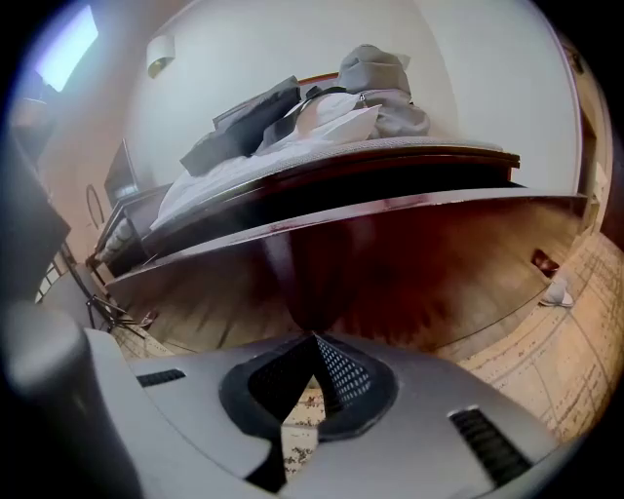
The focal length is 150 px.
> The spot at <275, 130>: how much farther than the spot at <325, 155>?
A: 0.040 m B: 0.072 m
B
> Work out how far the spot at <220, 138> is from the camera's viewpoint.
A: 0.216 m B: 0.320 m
B
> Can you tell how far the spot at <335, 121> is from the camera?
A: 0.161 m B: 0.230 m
B
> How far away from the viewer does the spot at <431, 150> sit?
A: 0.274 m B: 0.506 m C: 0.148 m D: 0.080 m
C
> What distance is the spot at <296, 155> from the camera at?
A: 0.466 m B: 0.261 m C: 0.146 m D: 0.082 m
B
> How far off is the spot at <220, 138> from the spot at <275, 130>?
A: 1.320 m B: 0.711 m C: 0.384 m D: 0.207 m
D
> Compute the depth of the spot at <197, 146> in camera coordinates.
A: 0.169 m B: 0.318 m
B
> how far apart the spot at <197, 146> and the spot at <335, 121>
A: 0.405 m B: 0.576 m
A
